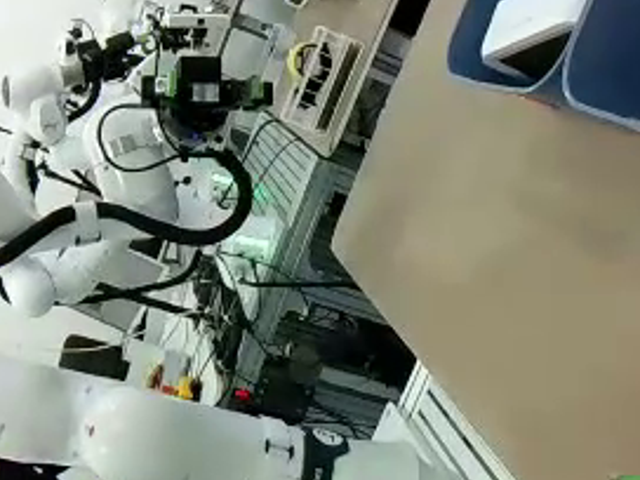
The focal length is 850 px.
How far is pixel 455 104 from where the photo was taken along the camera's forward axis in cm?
87.9

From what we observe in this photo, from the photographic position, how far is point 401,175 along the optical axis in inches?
37.77

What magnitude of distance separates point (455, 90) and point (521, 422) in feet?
1.413

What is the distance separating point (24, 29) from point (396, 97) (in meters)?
3.801

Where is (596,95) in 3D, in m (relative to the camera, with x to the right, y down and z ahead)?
(0.158, -0.085, 0.469)

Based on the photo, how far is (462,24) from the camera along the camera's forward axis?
0.649 metres

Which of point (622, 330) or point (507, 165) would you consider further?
point (507, 165)

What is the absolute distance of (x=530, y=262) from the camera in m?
0.634

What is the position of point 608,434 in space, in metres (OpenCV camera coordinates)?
(0.170, 0.116, 0.478)

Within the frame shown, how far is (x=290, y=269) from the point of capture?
2031 mm

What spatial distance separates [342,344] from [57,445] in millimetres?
1602

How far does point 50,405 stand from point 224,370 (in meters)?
1.249

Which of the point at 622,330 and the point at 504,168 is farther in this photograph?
the point at 504,168

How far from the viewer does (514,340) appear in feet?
2.022

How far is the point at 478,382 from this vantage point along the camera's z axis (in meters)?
0.645

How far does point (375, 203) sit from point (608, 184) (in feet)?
1.553

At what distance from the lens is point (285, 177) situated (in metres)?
2.171

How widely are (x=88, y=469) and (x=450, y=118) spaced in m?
0.535

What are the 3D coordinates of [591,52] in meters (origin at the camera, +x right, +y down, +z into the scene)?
(0.155, -0.109, 0.466)

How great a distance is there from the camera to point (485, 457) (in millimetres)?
879
